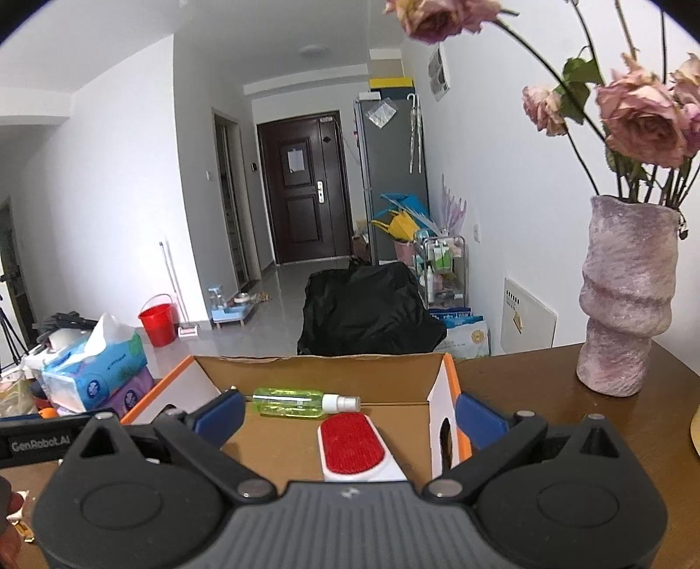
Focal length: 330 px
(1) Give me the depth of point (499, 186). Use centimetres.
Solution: 120.4 cm.
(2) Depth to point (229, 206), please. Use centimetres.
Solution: 332.7 cm.
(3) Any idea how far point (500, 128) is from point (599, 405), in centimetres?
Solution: 118.4 cm.
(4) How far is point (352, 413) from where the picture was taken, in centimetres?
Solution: 32.6 cm.
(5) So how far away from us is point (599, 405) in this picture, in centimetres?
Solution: 30.5 cm.
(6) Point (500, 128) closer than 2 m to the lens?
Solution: Yes.
